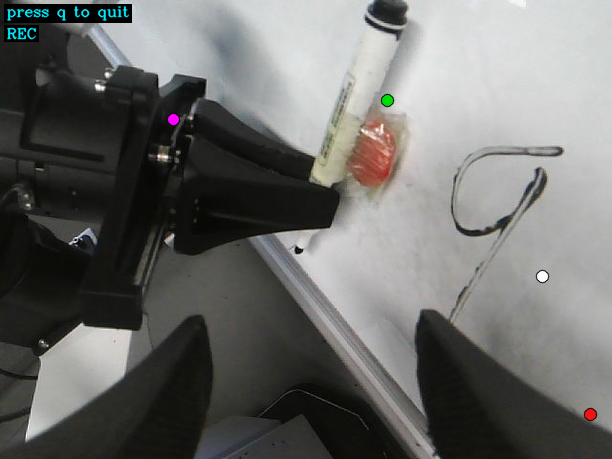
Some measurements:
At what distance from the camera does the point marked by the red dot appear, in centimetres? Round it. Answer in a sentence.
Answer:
Seen from the camera, the point marked by the red dot lies at a depth of 17 cm.
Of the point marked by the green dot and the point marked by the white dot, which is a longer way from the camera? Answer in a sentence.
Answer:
Between the point marked by the green dot and the point marked by the white dot, the more distant from the lens is the point marked by the green dot.
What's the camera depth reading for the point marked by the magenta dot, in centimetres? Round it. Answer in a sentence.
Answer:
The point marked by the magenta dot appears at a camera distance of 20 cm.
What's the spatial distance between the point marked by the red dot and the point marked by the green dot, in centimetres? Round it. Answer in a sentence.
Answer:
The distance separating the point marked by the red dot and the point marked by the green dot is roughly 15 cm.
